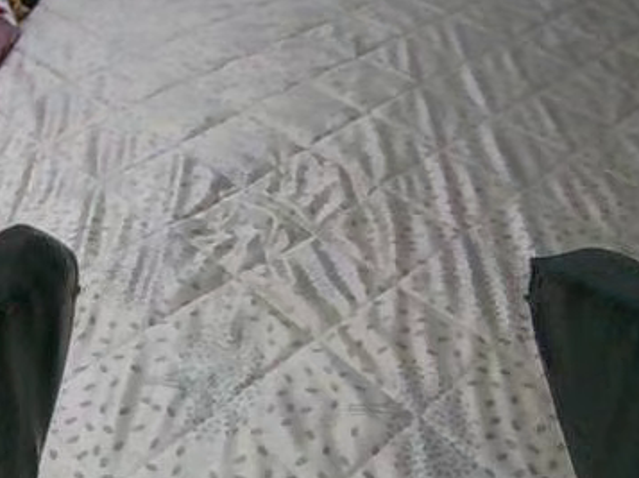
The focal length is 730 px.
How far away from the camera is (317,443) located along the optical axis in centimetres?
49.6

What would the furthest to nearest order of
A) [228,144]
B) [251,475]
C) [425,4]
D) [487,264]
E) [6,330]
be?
1. [425,4]
2. [228,144]
3. [487,264]
4. [251,475]
5. [6,330]

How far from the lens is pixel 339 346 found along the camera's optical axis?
22.12 inches

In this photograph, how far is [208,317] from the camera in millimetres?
574

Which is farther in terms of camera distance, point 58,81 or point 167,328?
point 58,81

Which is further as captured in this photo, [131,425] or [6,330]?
[131,425]

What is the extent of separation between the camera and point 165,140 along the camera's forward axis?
29.45 inches

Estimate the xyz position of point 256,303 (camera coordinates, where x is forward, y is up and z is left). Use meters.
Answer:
(0.588, -0.052, 0.051)

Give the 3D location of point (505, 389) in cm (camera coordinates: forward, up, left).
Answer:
(54.4, -10.9, -13.3)

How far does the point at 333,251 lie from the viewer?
0.64 metres

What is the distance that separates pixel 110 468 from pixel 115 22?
65.1cm

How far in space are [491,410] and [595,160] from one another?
0.36m

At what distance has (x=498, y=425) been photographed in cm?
51.9

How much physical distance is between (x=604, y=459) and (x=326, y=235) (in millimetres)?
568

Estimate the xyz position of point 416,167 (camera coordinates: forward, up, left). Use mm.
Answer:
(741, 71, -94)

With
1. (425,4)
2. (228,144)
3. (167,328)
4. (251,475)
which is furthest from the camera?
(425,4)

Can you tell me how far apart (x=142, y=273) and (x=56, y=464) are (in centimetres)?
18.4

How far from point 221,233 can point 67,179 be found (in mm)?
170

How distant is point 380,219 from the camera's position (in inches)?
26.67

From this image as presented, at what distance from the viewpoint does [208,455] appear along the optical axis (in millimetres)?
482

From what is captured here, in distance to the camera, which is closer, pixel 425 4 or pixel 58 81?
pixel 58 81

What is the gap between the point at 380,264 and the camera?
0.63m

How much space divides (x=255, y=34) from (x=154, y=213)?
0.37 meters
